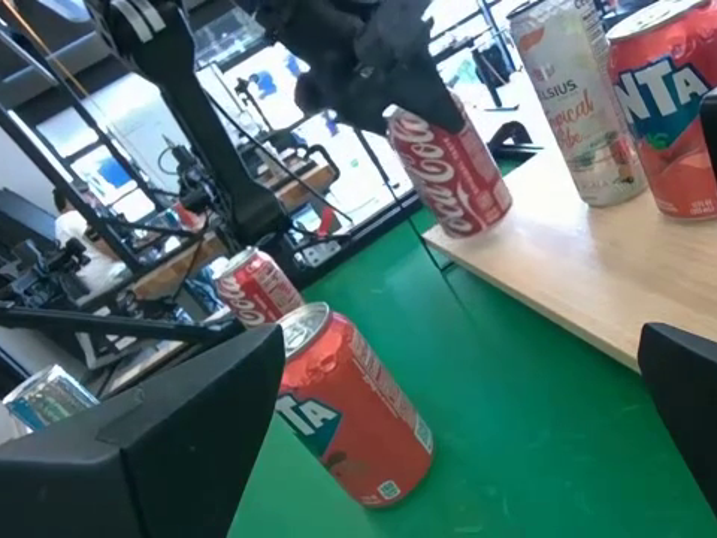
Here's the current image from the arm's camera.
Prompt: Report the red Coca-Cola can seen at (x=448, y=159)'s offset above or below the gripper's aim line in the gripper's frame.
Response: up: 5 millimetres

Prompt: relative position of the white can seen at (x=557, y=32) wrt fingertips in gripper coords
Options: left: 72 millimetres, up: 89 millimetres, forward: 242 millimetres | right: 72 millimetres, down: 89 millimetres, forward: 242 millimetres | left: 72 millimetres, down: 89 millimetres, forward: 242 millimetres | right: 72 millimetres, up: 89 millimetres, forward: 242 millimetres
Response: right: 72 millimetres, up: 89 millimetres, forward: 242 millimetres

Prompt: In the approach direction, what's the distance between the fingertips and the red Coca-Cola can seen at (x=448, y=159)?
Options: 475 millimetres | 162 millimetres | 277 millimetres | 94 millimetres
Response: 277 millimetres

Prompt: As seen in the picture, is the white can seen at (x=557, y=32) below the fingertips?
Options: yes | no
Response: no

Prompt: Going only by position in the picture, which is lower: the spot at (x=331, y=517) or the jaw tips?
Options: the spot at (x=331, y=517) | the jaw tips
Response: the spot at (x=331, y=517)

